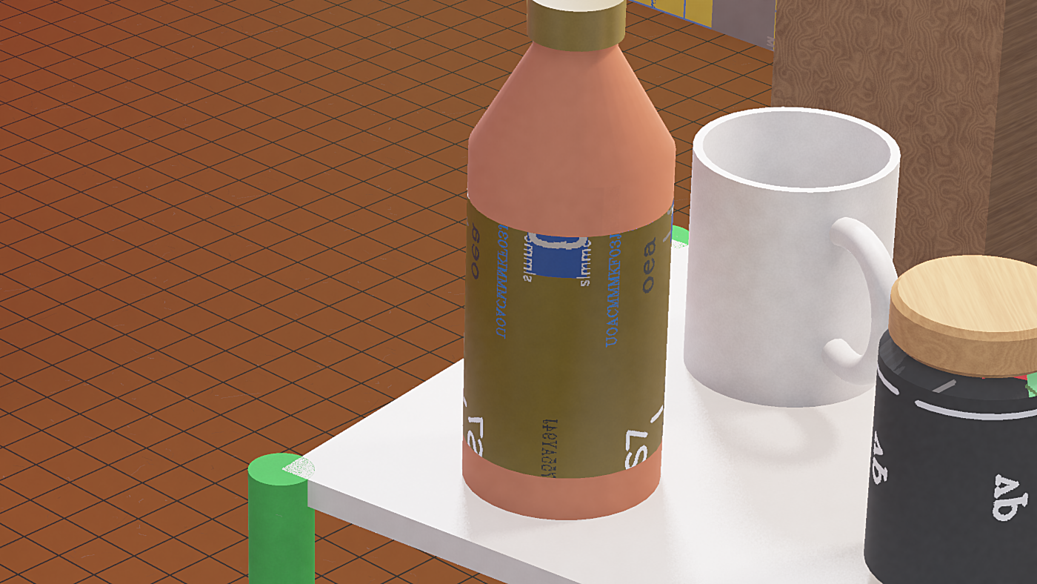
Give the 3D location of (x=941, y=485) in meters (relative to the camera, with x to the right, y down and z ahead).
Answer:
(0.125, 0.057, 1.158)

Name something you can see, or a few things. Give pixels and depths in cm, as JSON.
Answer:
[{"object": "mug", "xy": [789, 256], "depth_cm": 127.6}]

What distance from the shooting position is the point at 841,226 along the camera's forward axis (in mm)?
1268

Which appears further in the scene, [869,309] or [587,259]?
[869,309]

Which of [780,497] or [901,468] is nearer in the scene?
[901,468]

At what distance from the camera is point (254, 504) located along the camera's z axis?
1.252 metres

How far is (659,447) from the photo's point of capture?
1244 mm

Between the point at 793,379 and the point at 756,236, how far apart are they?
0.053 meters

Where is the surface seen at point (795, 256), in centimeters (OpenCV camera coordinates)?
(9.0, -1.2, 127.6)

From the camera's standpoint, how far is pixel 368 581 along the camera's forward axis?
380.7 centimetres

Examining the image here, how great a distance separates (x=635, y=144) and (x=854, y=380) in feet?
0.451

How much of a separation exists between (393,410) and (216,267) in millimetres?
3143

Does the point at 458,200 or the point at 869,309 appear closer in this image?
the point at 869,309

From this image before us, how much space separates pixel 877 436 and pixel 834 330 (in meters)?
0.119

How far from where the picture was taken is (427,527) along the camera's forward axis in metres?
1.225

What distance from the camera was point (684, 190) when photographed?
463.8 centimetres

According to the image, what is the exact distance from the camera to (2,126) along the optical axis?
4756mm

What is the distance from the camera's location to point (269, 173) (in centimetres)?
465.1
